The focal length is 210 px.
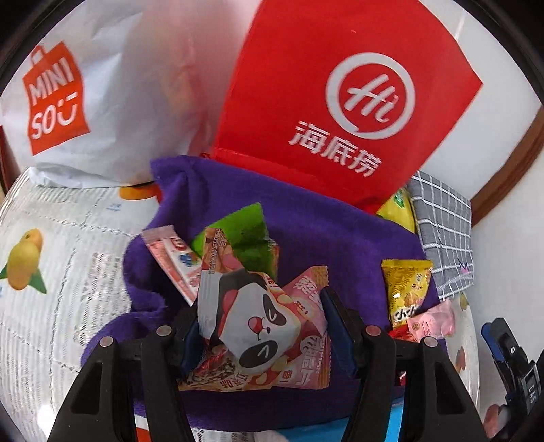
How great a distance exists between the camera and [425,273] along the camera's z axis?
0.591 feet

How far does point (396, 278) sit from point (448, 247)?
23.1 cm

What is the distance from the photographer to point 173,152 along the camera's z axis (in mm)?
171

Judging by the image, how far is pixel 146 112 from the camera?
0.118m

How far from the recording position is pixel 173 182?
0.523 ft

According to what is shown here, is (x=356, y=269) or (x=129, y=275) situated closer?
(x=129, y=275)

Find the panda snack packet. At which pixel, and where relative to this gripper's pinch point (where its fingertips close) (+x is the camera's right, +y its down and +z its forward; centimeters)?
[262,326], offset (-0.2, 0.0, -5.5)

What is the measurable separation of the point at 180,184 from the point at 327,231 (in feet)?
0.537

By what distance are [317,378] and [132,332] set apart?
0.100m

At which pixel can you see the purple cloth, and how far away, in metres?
(323, 238), 0.227 metres

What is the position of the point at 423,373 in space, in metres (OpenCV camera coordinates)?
(0.054, 0.048, 0.046)

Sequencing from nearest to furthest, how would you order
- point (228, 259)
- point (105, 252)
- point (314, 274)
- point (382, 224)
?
point (228, 259)
point (314, 274)
point (105, 252)
point (382, 224)

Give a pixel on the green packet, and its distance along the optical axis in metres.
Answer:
(245, 231), 0.122 metres

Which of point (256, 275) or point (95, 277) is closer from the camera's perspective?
point (256, 275)

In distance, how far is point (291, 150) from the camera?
184mm

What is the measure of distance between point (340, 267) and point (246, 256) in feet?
0.422

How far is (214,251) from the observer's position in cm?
9.1

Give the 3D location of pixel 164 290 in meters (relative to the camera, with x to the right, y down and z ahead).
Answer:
(-0.065, 0.034, 0.117)

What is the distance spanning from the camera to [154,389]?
0.041m

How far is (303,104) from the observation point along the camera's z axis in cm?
14.4
